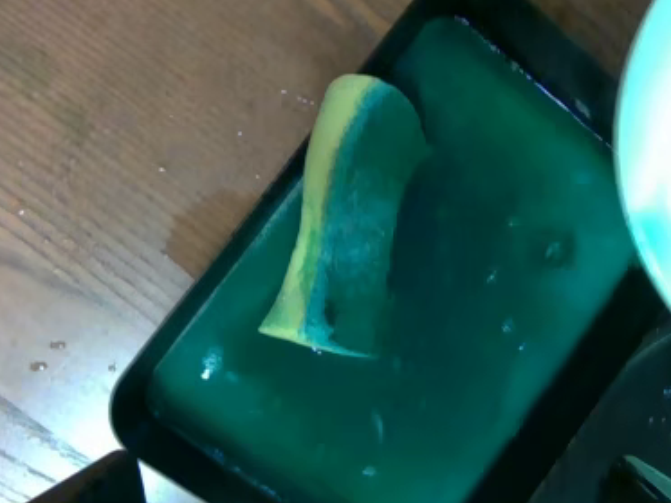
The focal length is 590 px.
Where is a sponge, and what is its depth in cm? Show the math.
Pixel: (365, 148)
Edge pixels: (317, 348), (387, 83)
Span in the image = sqrt((387 - 317)^2 + (348 - 83)^2) = 274 px
Physical span ≈ 11.2 cm
Depth = focal length * physical span / span in the image = 590 * 11.2 / 274 = 24.1 cm
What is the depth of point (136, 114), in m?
0.283
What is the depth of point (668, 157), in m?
0.192
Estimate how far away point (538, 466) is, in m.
0.303
